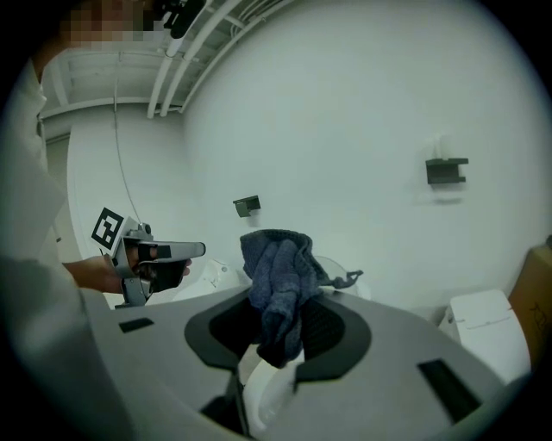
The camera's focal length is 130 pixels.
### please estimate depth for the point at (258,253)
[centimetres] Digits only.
10.4

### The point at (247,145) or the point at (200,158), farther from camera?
point at (200,158)

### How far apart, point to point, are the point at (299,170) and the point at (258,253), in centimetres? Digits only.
68.3

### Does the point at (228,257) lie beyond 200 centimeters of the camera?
no

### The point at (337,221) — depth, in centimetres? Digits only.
65.5

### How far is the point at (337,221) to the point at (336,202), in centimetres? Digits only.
10.1

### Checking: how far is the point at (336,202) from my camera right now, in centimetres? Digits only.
63.1

